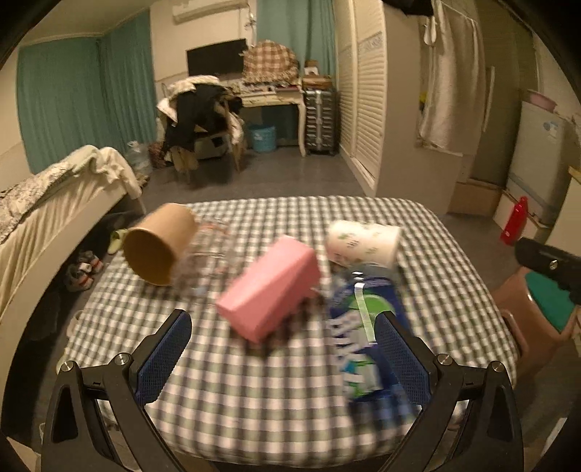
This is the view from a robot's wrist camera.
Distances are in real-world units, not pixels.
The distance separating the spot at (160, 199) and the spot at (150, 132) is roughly 1.6 m.
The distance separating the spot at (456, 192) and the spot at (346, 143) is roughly 1.1 m.
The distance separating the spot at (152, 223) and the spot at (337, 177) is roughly 1.7 m.
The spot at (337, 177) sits 1.7 m from the camera.
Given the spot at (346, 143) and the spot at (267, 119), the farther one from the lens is the spot at (267, 119).
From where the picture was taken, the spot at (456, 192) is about 1.1 m away.
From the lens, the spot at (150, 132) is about 2.4 m away.
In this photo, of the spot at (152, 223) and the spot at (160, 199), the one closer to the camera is the spot at (152, 223).
